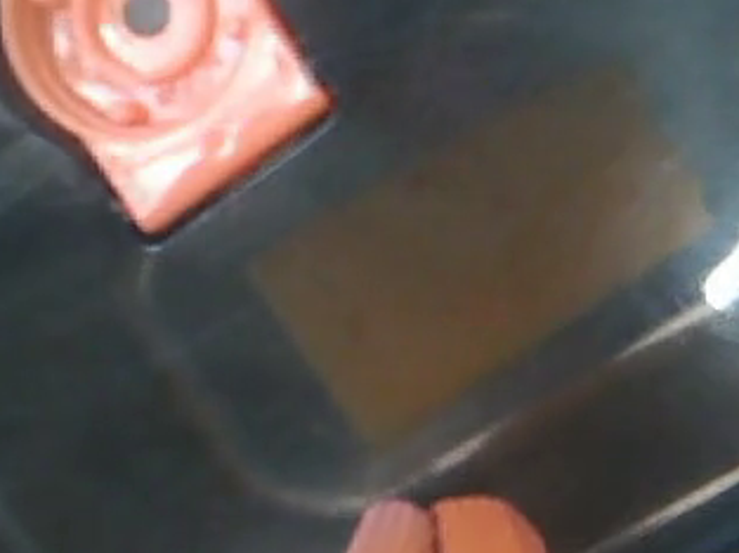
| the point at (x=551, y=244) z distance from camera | 189 mm |
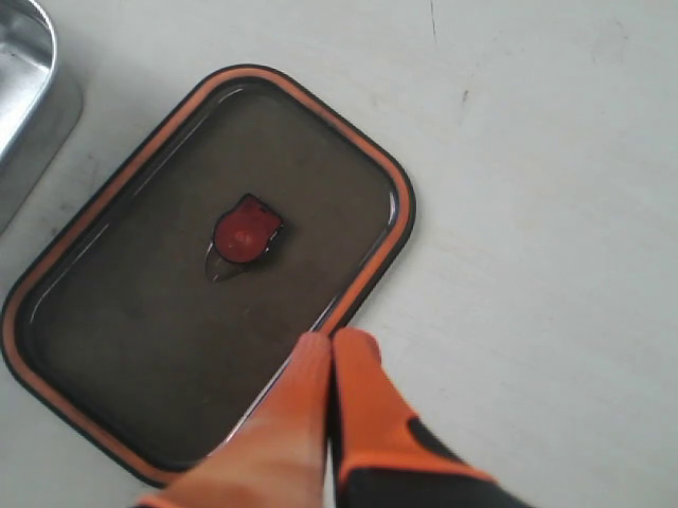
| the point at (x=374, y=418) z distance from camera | 80 mm |
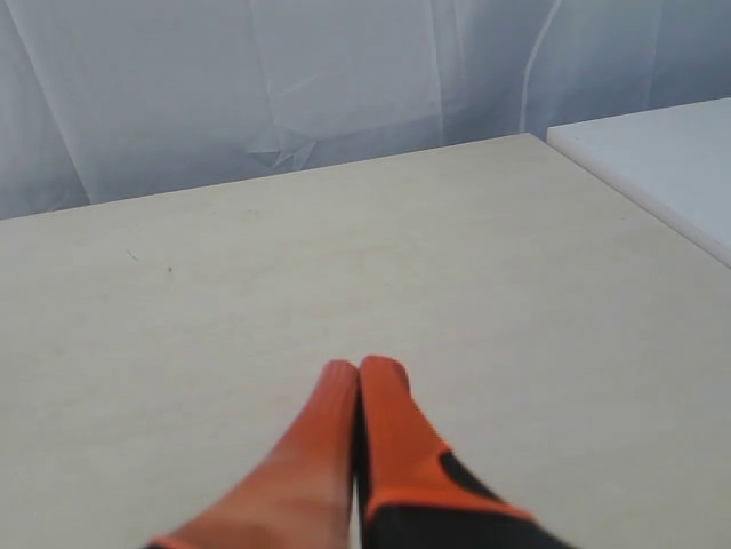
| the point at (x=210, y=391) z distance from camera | 383 mm |
